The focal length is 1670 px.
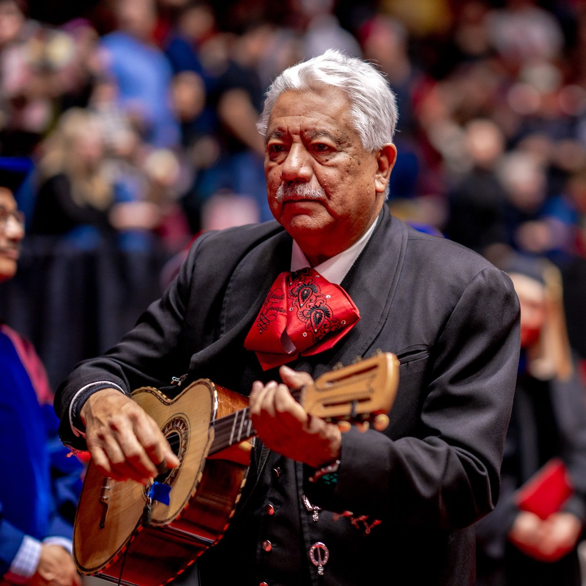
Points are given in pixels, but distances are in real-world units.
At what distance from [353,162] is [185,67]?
1253 centimetres

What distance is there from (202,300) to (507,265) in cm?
457

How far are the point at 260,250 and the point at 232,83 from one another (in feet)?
36.4

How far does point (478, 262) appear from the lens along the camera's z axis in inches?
186

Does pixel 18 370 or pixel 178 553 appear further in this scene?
pixel 18 370

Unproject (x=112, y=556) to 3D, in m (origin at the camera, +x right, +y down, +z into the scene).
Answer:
(-0.52, 0.76, 4.79)

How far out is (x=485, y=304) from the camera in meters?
4.51

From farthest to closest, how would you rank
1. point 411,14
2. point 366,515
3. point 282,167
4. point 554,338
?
point 411,14 → point 554,338 → point 282,167 → point 366,515

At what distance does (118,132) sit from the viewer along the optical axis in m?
13.0

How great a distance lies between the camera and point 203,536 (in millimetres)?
4504

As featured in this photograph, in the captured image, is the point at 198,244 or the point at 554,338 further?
the point at 554,338

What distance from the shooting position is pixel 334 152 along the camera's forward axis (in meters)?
4.73

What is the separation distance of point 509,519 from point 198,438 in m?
4.08

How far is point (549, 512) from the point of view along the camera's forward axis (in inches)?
329

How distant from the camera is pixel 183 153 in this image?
16203 mm

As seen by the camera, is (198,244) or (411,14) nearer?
(198,244)

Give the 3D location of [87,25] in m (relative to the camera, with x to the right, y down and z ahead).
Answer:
(-2.01, -2.62, 16.34)

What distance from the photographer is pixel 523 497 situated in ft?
27.1

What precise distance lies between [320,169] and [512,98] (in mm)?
17389

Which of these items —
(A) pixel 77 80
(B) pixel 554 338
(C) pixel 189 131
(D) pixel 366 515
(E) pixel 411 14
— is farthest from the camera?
(E) pixel 411 14

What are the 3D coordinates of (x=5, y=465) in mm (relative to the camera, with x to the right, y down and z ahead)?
(-1068, 640, 6180)

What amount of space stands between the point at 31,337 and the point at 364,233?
6.19 metres

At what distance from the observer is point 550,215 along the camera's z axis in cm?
1850
